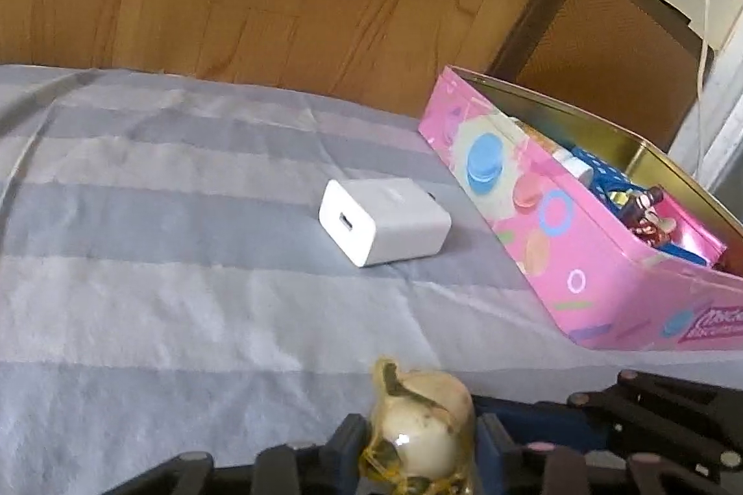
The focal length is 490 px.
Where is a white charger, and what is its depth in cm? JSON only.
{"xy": [385, 224], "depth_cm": 22.9}
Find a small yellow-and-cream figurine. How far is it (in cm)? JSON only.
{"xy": [424, 441], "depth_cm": 13.2}
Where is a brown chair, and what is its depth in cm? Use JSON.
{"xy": [599, 39], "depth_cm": 47.3}
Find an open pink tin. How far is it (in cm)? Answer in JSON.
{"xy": [593, 259], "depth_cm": 24.2}
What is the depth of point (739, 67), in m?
0.55
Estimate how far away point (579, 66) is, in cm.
49.6
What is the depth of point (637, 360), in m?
0.27
